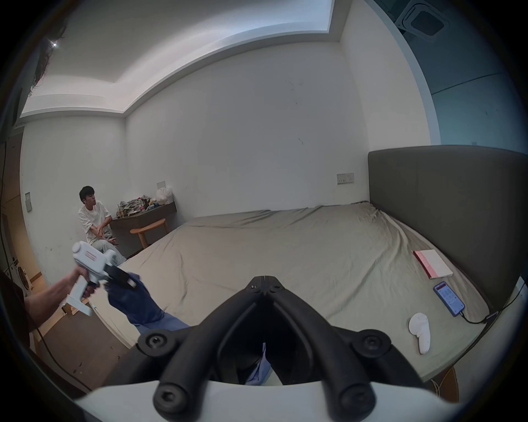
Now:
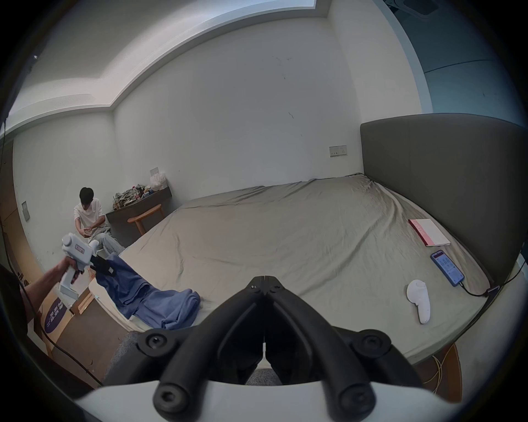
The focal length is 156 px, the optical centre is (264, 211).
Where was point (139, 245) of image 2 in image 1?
[140, 259]
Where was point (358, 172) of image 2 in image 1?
[364, 200]
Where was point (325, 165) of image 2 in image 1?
[332, 192]
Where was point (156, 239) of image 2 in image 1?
[159, 256]
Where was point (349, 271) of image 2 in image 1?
[354, 304]
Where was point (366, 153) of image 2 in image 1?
[373, 181]
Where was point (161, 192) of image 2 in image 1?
[166, 207]
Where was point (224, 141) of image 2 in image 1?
[233, 162]
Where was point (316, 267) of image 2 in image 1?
[322, 300]
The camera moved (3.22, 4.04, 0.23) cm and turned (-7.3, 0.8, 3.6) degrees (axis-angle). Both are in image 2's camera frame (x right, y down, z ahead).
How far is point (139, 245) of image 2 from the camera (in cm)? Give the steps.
Same point in image 1: (140, 259)
Lens distortion: too large to triangulate
Depth ~ 89.9 cm
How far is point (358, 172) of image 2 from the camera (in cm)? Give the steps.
Same point in image 1: (364, 200)
Lens distortion: too large to triangulate
Depth ~ 136.0 cm
